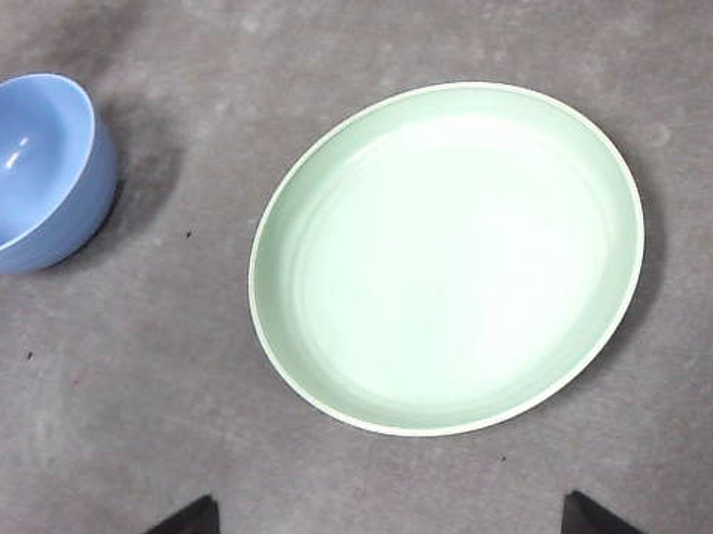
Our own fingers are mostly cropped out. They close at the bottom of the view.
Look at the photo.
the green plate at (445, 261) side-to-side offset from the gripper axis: 0.029 m to the right
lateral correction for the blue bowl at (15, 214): Left
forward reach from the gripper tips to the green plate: 0.244 m
